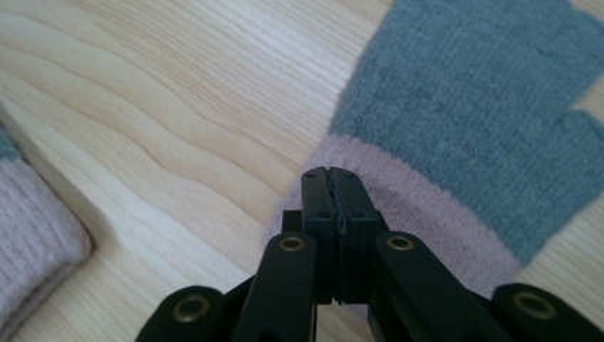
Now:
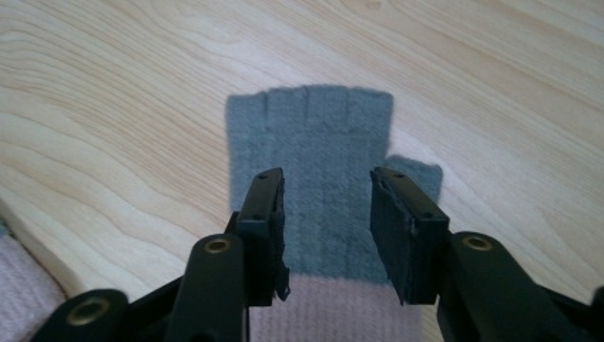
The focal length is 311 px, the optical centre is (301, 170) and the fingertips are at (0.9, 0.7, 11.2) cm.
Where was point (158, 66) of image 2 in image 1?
out of view
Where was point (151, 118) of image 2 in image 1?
[199, 30]
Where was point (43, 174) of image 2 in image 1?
[64, 91]
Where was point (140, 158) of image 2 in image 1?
[184, 78]
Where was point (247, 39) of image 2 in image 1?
out of view
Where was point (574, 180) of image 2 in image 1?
out of view
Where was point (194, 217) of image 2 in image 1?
[252, 152]
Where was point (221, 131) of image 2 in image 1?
[290, 50]
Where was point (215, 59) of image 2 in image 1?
out of view
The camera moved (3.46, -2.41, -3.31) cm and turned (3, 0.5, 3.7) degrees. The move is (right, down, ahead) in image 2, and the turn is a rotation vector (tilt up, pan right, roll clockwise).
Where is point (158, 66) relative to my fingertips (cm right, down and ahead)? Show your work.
Match in image 1: out of view, so can't triangulate
Depth ≈ 18.7 cm
Right of the camera = (x - centre x) · depth / focal length = (158 - 301) · 18.7 / 311 = -8.6 cm
Down from the camera = (y - centre y) · depth / focal length = (66 - 170) · 18.7 / 311 = -6.3 cm
Offset = (right, down, depth) - fingertips = (-8.6, -6.3, 18.7) - (0.9, 0.7, 11.2) = (-9.5, -7.0, 7.5) cm
Is that point where the fingertips would close? no
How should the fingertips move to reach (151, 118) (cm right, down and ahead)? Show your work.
Match in image 1: (199, 30)
Lens distortion: small
Corrected for the turn = (199, 30) rotated by (-3, -0.5, -3.7) degrees = (190, 56)
Shift in y = 56 - 118 = -62 px
Pixels from centre = 56 - 170 = -114 px
Depth = (focal length · move down - pixels from centre · move ahead) / shift = (311 · (-2.41) - (-114) · (-3.31)) / (-62) = (-749.51 - 377.34) / (-62) = -1126.85 / (-62) = 18.2 cm
Right of the camera = (x - centre x) · depth / focal length = (151 - 301) · 18.2 / 311 = -8.8 cm
Down from the camera = (y - centre y) · depth / focal length = (118 - 170) · 18.2 / 311 = -3.0 cm
Offset = (right, down, depth) - fingertips = (-8.8, -3.0, 18.2) - (0.9, 0.7, 11.2) = (-9.7, -3.7, 7.0) cm
Is that point where the fingertips would close? no
